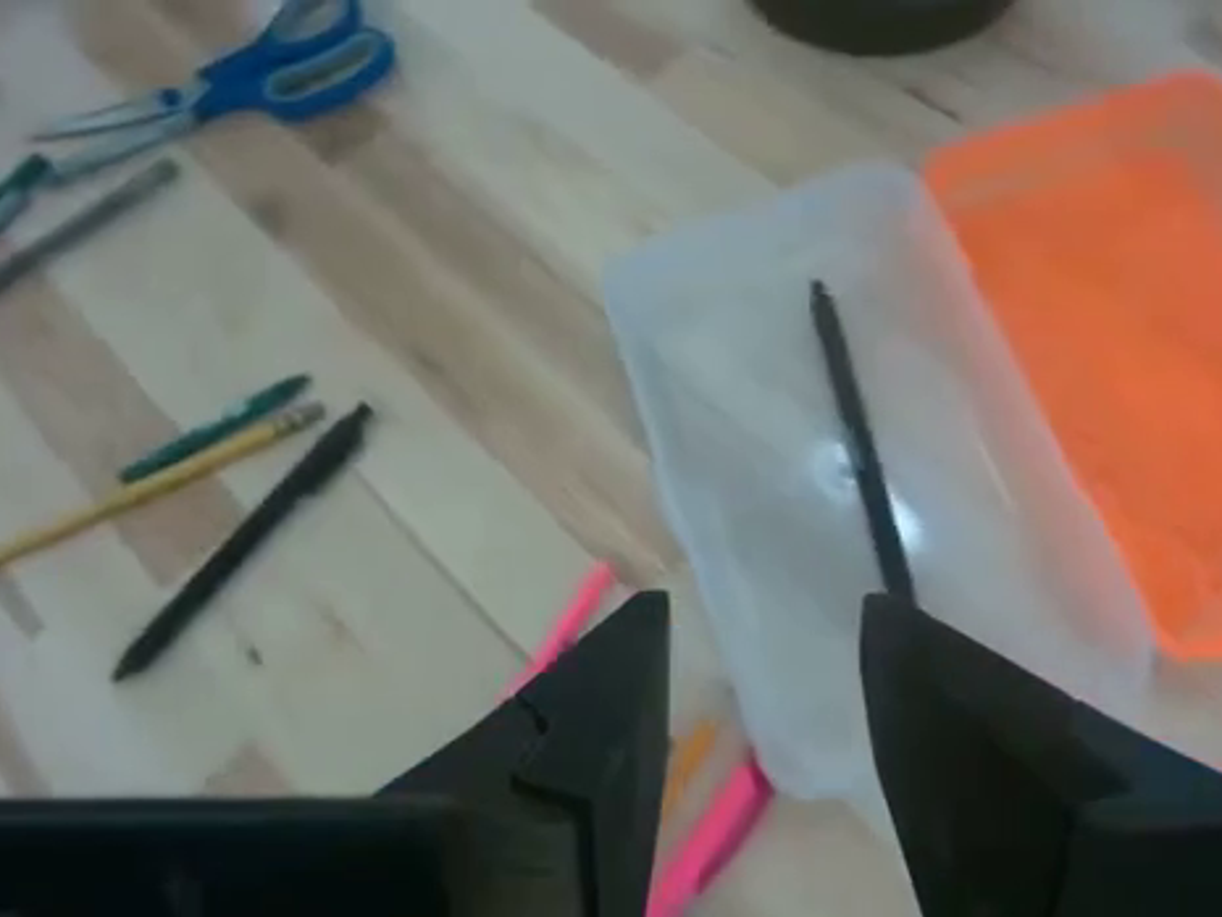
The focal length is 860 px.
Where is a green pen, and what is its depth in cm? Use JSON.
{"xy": [271, 398], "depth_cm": 36.8}
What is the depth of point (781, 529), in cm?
32.7
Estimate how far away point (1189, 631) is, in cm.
30.1
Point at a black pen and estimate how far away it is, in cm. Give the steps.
Pixel: (335, 447)
Opposite edges: (113, 678), (371, 412)
Size in the image = √((371 − 113)² + (678 − 412)²) = 371 px
Real size ≈ 14.3 cm
Depth = focal length × real size / size in the image = 860 × 14.3 / 371 = 33.1 cm
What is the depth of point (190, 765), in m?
0.322
